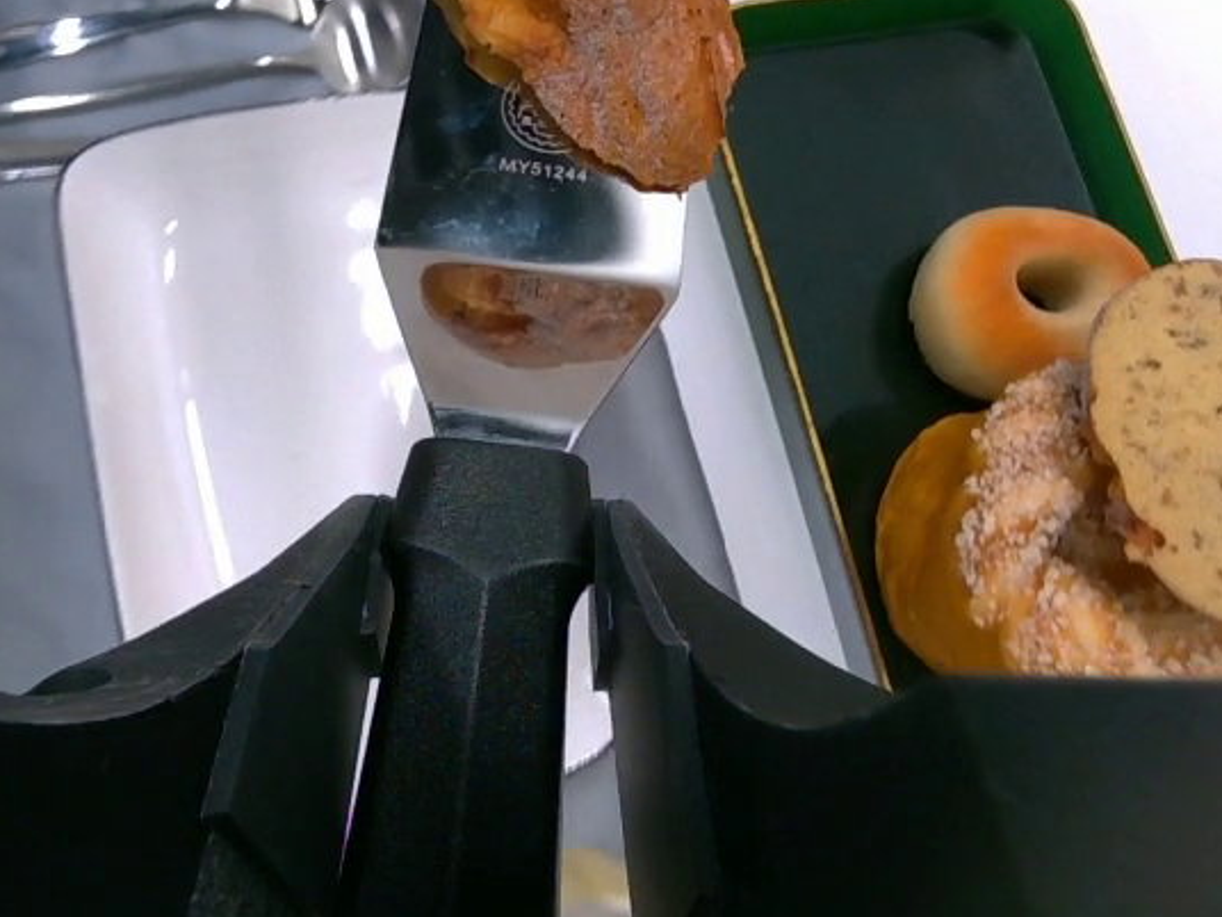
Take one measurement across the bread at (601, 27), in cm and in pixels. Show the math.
Real size ~ 5.6 cm
Opposite edges: (454, 27), (732, 27)
Size in the image = 732 - 454 = 278 px
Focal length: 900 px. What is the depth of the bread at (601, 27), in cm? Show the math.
Depth = focal length * real size / size in the image = 900 * 5.6 / 278 = 18.1 cm
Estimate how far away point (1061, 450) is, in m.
0.278
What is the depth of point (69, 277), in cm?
30.5
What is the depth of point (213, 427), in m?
0.312
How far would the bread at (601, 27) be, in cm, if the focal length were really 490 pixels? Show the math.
Depth = focal length * real size / size in the image = 490 * 5.6 / 278 = 9.9 cm
